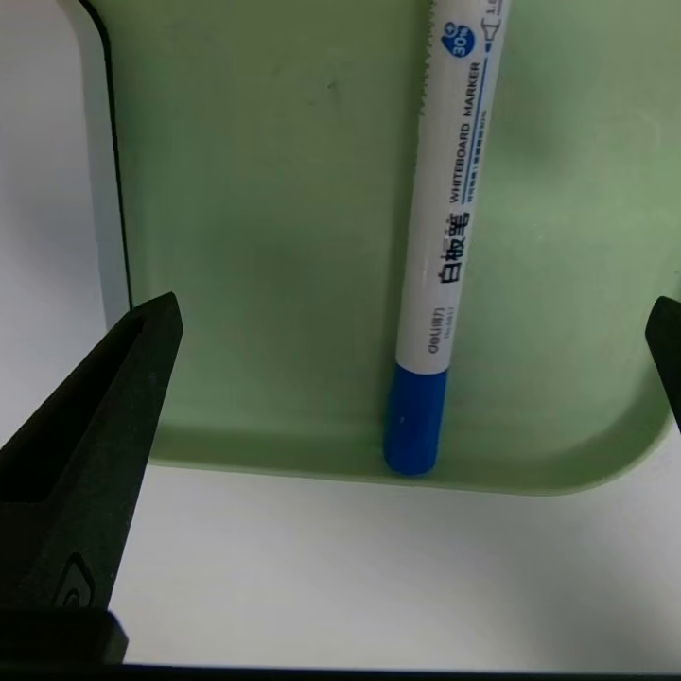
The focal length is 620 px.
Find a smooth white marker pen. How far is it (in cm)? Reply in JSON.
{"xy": [444, 130], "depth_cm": 13.6}
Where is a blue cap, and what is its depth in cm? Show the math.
Position in the image: (418, 389)
Edge pixels: (387, 417), (440, 425)
Size in pixels = sqrt((440 - 387)**2 + (425 - 417)**2) = 54 px
True size ~ 1.6 cm
Distance = focal length * true size / size in pixels = 620 * 1.6 / 54 = 18.4 cm
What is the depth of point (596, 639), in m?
0.26
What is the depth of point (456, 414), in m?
0.20
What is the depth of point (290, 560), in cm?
23.3
